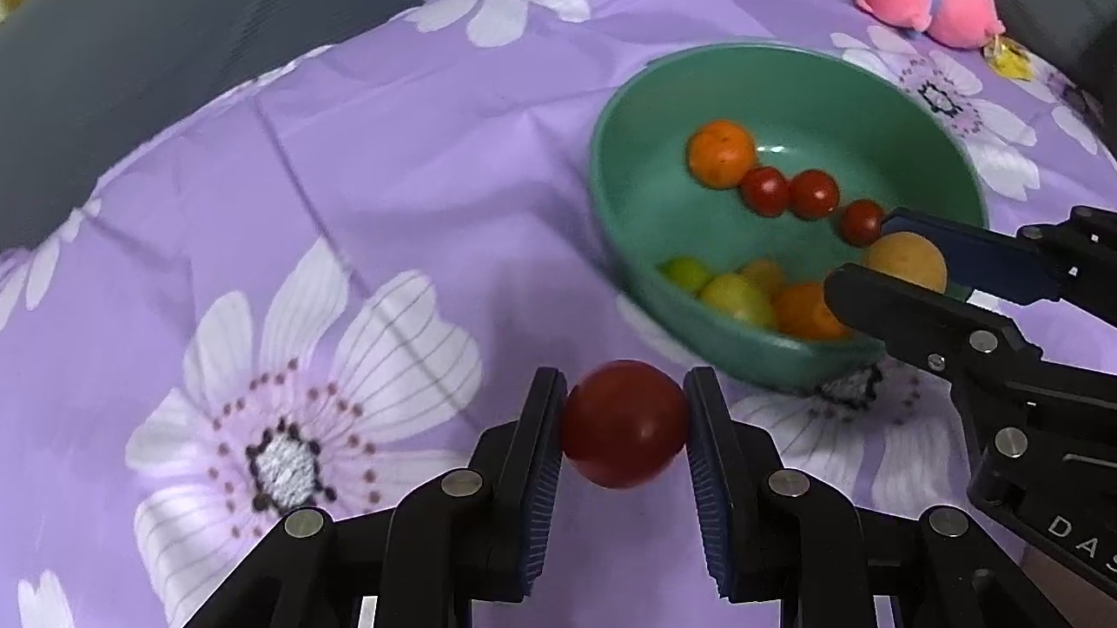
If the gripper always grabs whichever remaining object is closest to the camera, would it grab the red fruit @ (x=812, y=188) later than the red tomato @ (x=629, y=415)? Yes
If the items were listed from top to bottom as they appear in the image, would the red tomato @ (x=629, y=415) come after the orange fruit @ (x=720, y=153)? Yes
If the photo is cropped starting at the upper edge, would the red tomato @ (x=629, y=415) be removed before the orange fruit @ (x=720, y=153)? No
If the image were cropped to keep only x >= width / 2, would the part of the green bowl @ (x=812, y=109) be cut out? No
